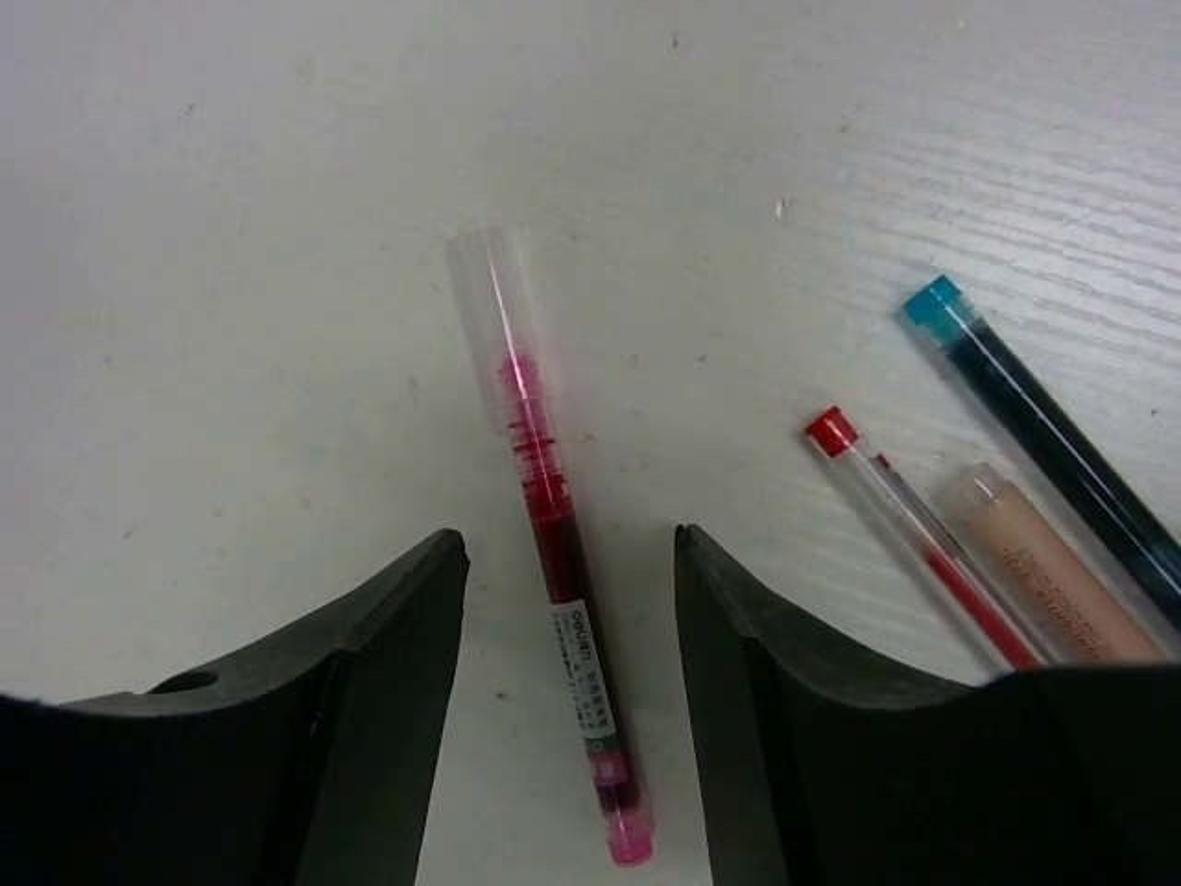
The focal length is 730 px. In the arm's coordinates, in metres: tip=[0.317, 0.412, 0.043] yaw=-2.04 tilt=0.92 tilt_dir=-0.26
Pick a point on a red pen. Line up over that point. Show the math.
Red pen: pixel (486, 272)
Going straight down, the gripper lands at: (575, 539)
Error right in the image ≈ -0.021 m
Error up in the image ≈ 0.059 m
Image right, in the arm's axes = (cos(yaw), sin(yaw)) = (cos(-2.04), sin(-2.04)) = (-0.452, -0.892)
Image up, in the arm's axes = (-sin(yaw), cos(yaw)) = (0.892, -0.452)
Move = error right * image right + error up * image up = -0.021 * (-0.452, -0.892) + 0.059 * (0.892, -0.452) = (0.062, -0.008) m
New position = tip + move = (0.317, 0.412) + (0.062, -0.008) = (0.379, 0.404) m
Length of the move = sqrt(0.062^2 + (-0.008)^2) = 0.063 m
Lined up to begin with (within 0.02 m)? 0.063 >= 0.02, so no
